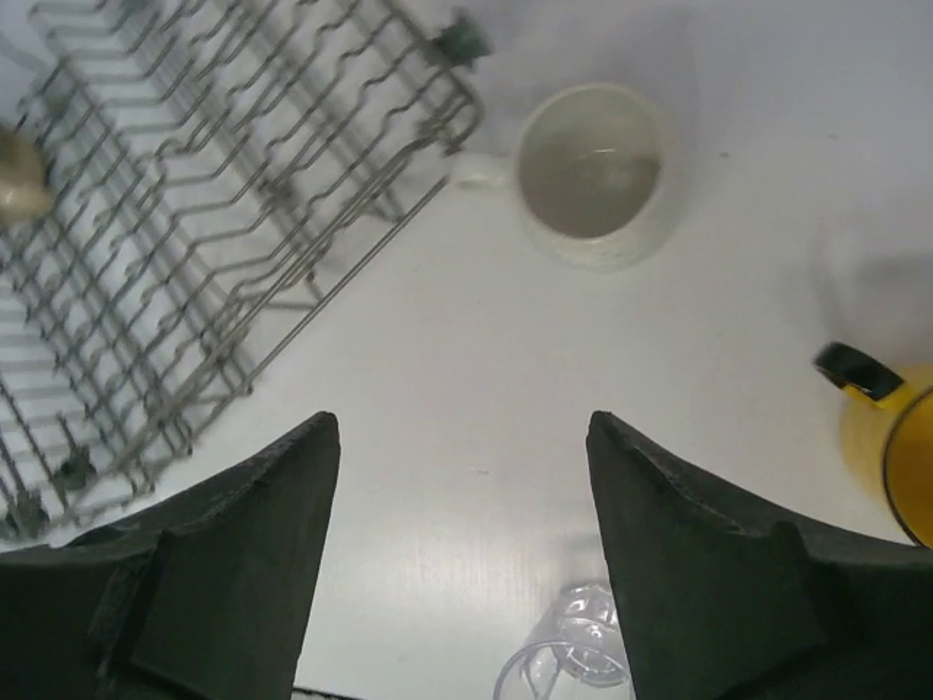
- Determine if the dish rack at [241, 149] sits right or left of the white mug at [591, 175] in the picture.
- left
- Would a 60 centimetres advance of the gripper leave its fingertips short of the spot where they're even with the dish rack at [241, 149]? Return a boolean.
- false
